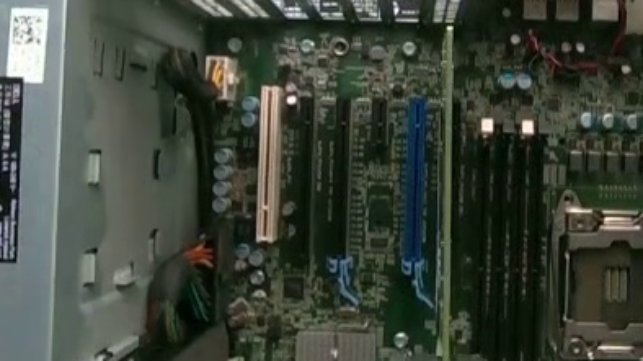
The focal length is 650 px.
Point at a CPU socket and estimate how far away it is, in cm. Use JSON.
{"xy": [612, 257], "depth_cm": 36.2}
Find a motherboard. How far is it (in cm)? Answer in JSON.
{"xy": [524, 188], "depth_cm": 36.4}
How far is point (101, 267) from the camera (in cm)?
25.6
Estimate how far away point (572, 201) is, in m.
0.365
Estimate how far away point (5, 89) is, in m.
0.222
